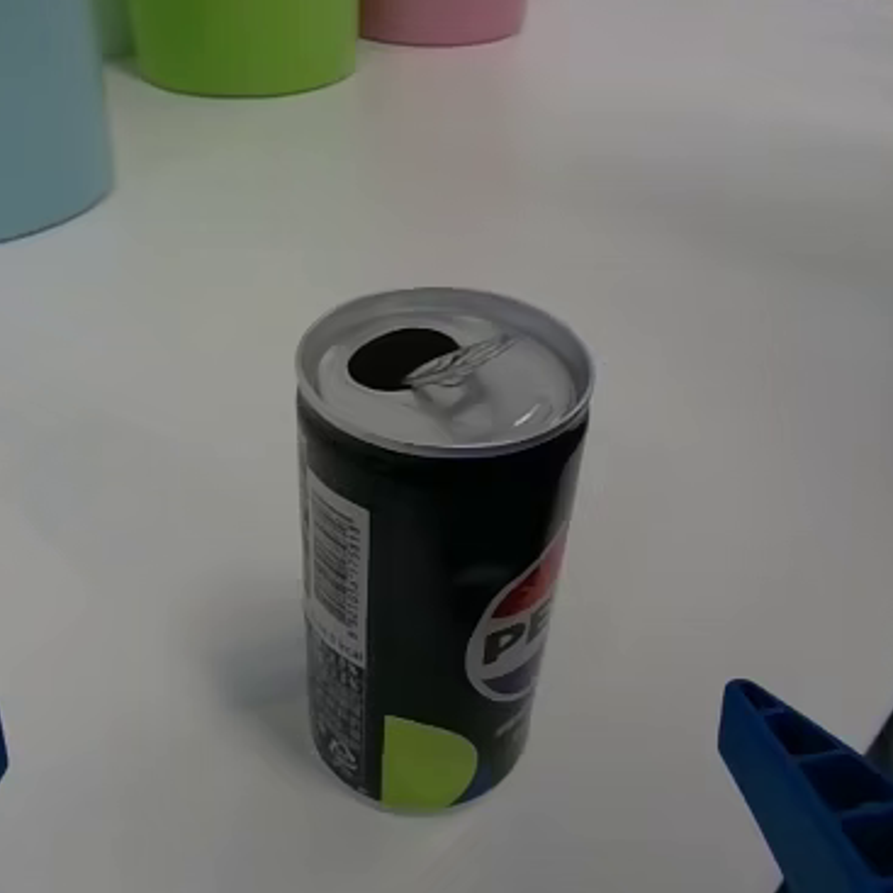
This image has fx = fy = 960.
How far does the can located at (439, 587) lie from the point of view of this shot? Answer: Approx. 16.9 cm
Check whether the can located at (439, 587) measures more than 3 cm from side to side. Yes or no? Answer: Yes
Please estimate the real-world length of the can located at (439, 587), taking its longest visible dimension. Answer: Approx. 11.4 cm
